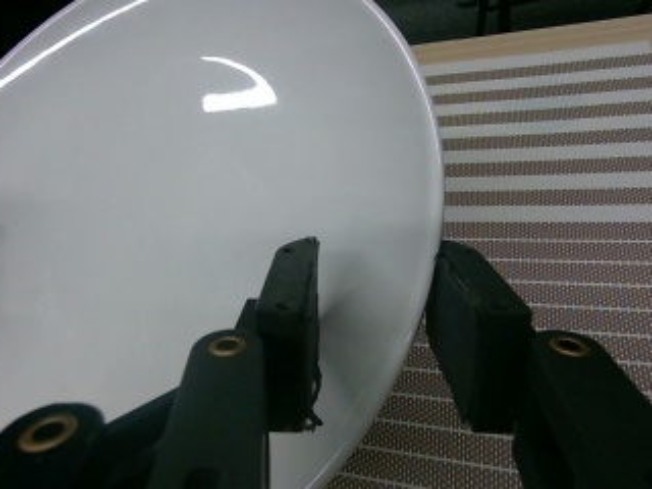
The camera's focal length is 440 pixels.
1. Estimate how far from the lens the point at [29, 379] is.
about 13.5 cm
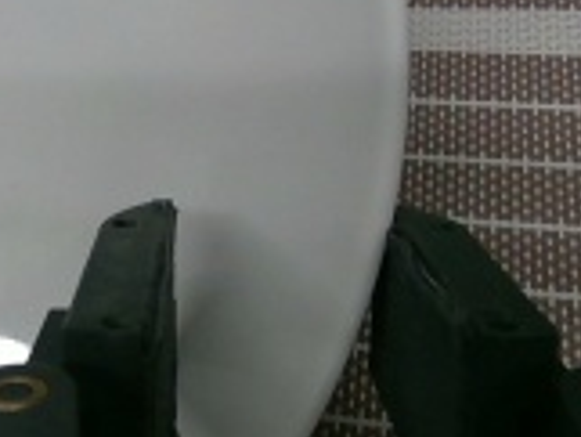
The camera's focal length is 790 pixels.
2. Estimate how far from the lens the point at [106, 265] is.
about 8.0 cm
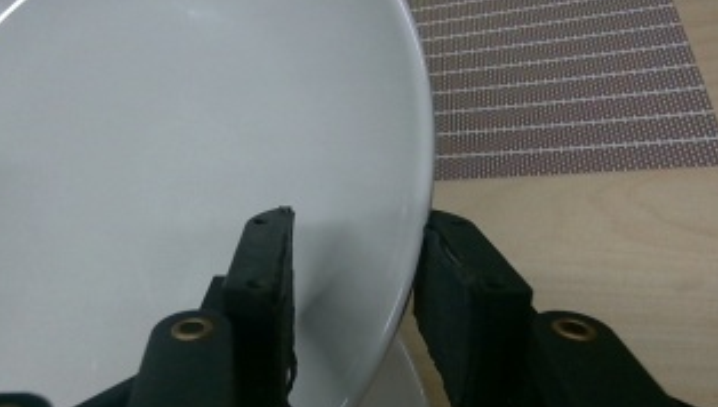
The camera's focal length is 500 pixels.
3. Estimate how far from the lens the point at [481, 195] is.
about 20.7 cm
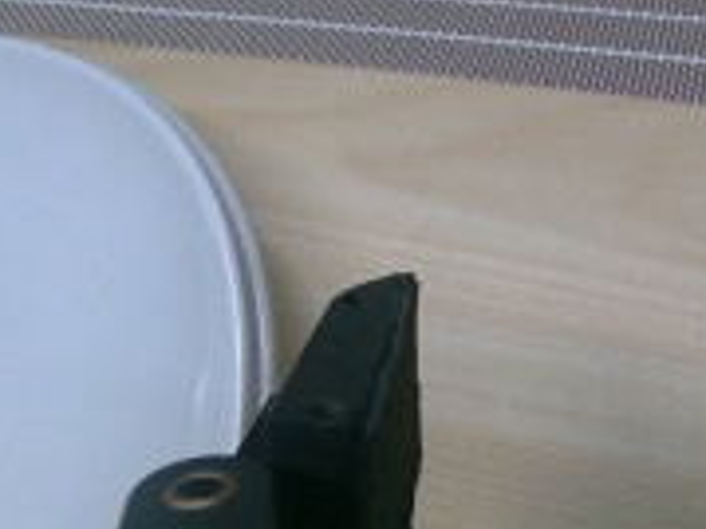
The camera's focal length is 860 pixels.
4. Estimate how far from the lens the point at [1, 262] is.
about 19.4 cm
